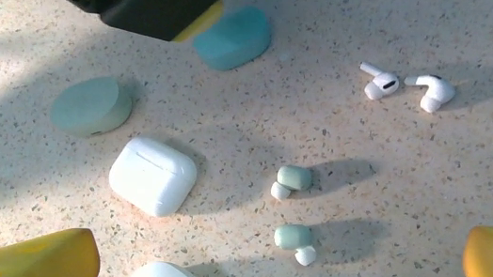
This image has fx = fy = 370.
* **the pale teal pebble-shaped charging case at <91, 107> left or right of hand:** left
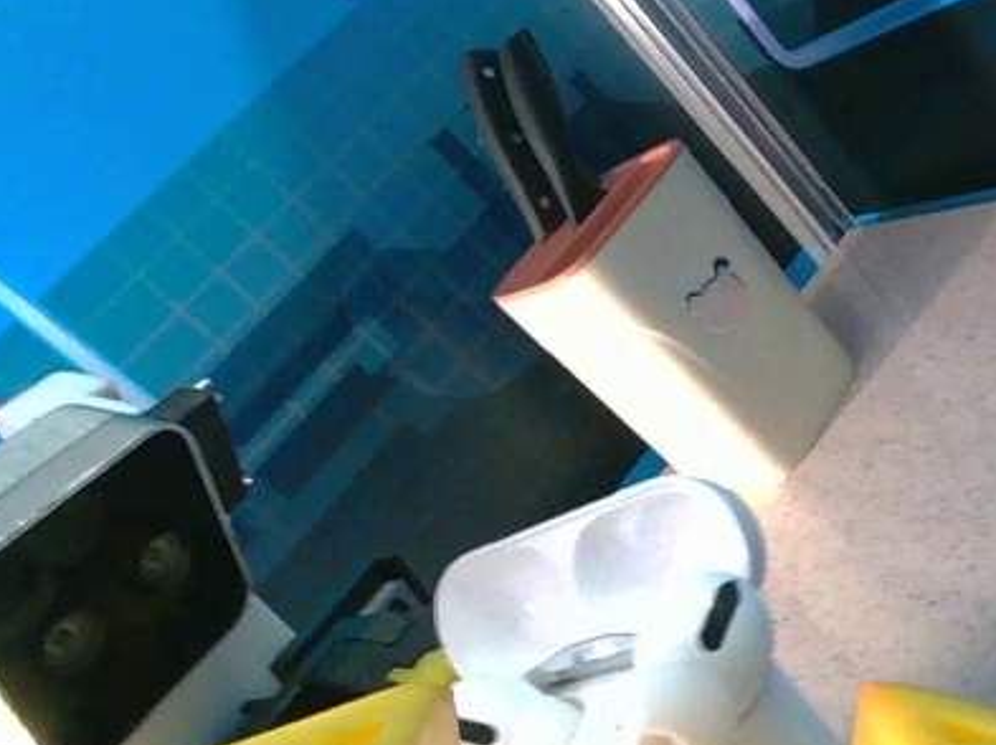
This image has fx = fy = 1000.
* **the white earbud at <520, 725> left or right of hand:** left
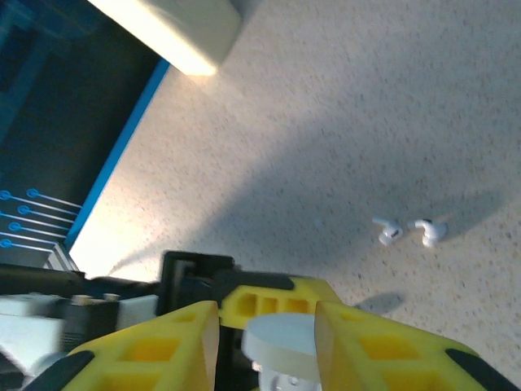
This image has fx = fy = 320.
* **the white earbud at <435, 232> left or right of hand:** right
